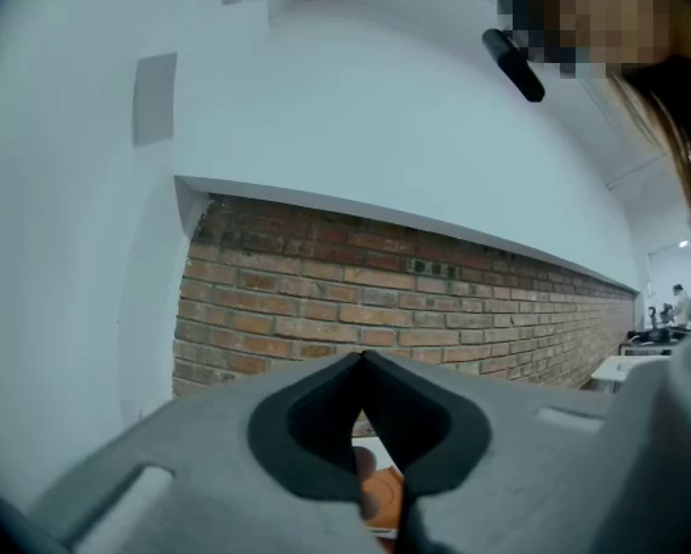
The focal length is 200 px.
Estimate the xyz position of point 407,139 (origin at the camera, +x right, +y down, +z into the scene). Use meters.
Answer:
(0.189, -0.432, 0.518)

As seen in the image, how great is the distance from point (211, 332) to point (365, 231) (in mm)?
548

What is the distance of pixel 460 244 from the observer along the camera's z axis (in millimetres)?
677

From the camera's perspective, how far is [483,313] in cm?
66.0

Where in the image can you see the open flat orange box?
(383,498)

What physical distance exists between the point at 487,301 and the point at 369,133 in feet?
2.442

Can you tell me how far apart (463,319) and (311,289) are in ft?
1.775

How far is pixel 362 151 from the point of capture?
0.482 meters

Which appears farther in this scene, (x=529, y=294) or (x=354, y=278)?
(x=529, y=294)

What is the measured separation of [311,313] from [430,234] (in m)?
0.487

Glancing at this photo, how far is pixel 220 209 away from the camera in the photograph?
1.796 feet

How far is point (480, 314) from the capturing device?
656mm

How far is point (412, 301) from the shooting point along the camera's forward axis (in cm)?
61.7

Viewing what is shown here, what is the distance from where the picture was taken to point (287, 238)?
57.5 centimetres

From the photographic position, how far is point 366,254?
610 mm

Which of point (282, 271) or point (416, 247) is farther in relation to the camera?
point (416, 247)

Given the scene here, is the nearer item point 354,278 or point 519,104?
point 354,278

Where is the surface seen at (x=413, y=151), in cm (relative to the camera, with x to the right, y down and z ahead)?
(20.6, -38.6, 51.6)
